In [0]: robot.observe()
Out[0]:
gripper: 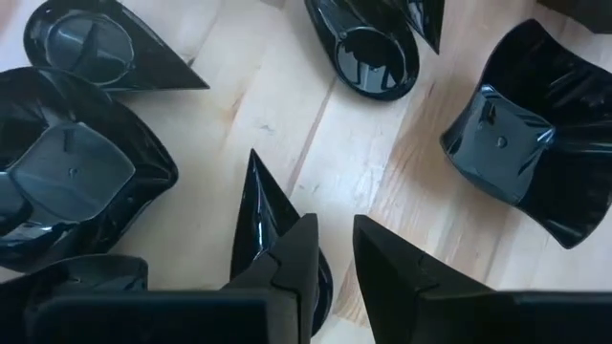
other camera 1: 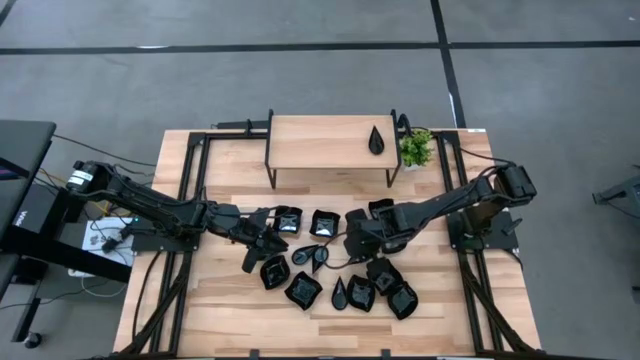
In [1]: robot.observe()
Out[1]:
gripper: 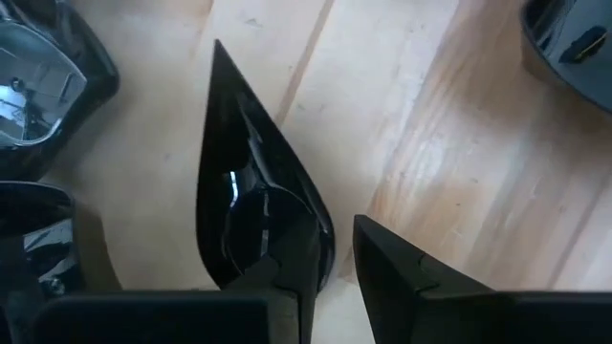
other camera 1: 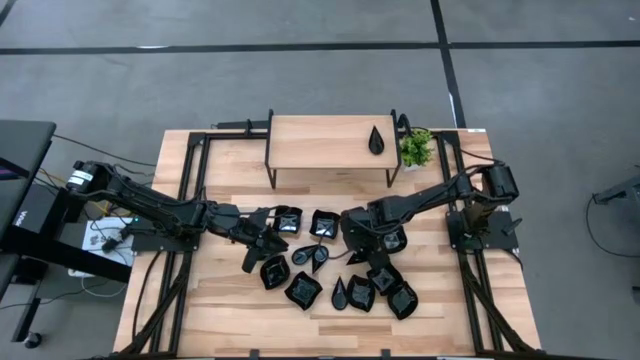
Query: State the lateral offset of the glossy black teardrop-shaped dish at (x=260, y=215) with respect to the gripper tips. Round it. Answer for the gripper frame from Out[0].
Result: That's 0.03 meters left.
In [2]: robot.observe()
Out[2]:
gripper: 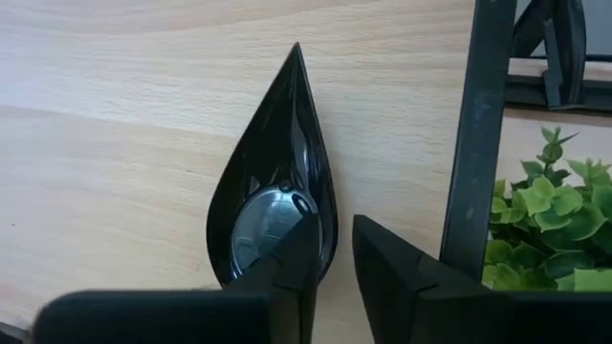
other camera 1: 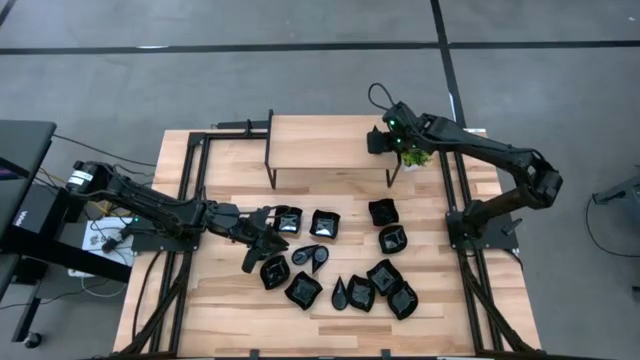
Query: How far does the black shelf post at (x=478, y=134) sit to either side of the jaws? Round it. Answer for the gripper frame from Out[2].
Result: 0.04 meters right.
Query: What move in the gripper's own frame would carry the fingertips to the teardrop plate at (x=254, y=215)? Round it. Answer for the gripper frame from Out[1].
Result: 0.03 meters left, 0.00 meters up and 0.00 meters forward to reach the teardrop plate at (x=254, y=215).
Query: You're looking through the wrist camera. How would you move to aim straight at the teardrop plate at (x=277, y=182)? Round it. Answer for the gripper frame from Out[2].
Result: You'd go 0.02 meters left and 0.01 meters up.
